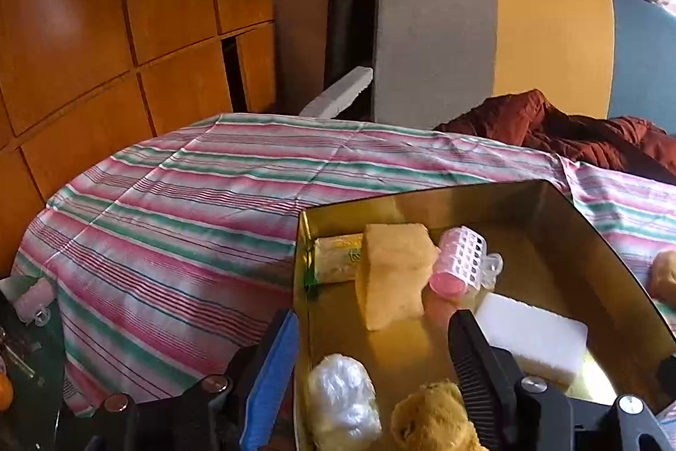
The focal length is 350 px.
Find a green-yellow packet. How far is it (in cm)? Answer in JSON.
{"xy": [334, 260], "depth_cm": 32.8}
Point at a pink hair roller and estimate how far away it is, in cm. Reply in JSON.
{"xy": [461, 260], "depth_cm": 29.9}
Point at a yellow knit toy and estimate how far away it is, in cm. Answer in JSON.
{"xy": [437, 433], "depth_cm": 15.8}
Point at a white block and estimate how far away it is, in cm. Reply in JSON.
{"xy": [535, 337], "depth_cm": 23.9}
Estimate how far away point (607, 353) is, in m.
0.240
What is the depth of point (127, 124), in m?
0.716
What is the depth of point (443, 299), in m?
0.307
